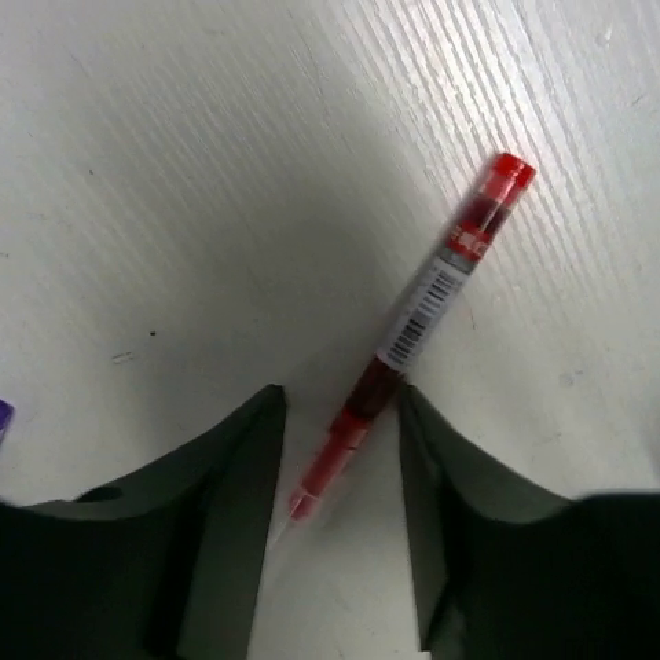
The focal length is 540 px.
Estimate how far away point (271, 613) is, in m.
0.179
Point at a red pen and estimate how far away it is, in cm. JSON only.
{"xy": [508, 178], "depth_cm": 12.7}
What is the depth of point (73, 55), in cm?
12.0
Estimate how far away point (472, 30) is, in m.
0.118
